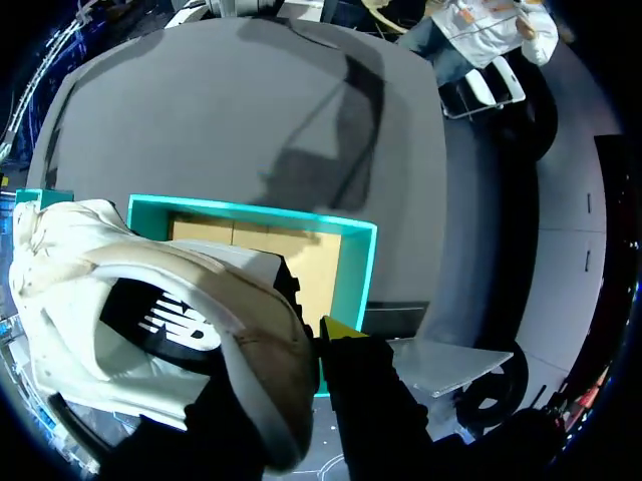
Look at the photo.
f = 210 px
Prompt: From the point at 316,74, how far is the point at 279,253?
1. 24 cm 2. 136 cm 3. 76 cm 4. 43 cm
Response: 4.

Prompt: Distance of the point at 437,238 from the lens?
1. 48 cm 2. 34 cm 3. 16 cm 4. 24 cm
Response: 1.

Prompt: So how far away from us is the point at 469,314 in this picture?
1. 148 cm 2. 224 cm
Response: 1.

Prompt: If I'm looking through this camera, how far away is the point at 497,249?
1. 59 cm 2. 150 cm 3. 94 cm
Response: 2.

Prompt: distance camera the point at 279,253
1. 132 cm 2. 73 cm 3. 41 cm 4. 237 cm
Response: 3.

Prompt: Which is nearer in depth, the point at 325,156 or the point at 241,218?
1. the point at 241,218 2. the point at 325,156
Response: 1.

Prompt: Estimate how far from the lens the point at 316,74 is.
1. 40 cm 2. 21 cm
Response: 1.

